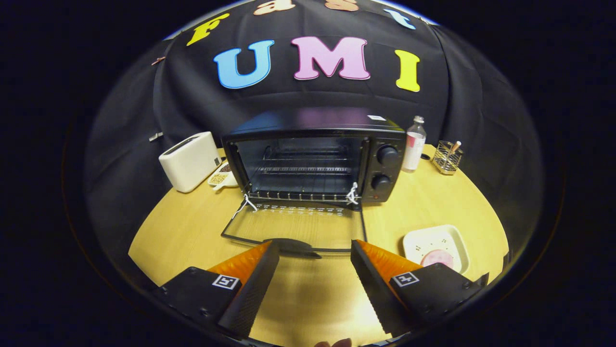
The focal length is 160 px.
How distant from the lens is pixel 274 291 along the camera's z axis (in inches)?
7.54

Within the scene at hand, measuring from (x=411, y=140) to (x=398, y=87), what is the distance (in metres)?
0.419

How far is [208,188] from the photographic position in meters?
0.433

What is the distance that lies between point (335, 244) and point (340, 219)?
0.067 metres

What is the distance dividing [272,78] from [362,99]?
42.3 centimetres

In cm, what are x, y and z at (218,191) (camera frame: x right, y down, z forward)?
(-28.7, 3.9, 42.1)

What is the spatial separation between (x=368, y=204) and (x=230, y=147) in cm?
33.2

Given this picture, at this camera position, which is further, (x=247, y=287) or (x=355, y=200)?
(x=355, y=200)

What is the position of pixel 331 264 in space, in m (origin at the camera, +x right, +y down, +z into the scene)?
(0.033, 0.169, 0.237)

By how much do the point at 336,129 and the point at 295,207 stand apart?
0.220m

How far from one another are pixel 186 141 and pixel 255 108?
377 millimetres

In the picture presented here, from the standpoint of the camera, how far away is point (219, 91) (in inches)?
21.91

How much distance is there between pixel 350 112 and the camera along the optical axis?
347 mm

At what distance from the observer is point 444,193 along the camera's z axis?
0.339 meters

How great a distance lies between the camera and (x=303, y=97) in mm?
613

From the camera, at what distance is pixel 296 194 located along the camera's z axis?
32.1 cm

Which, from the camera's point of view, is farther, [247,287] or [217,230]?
[217,230]

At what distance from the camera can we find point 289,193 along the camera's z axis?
32.3cm

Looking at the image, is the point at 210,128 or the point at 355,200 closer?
the point at 355,200

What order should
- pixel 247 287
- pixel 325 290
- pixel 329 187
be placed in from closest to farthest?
pixel 247 287 → pixel 325 290 → pixel 329 187

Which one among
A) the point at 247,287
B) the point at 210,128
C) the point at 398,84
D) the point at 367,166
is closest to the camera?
the point at 247,287

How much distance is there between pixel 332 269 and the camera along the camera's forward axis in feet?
0.748

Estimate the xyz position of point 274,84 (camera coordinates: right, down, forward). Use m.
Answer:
(-0.168, -0.490, 0.566)
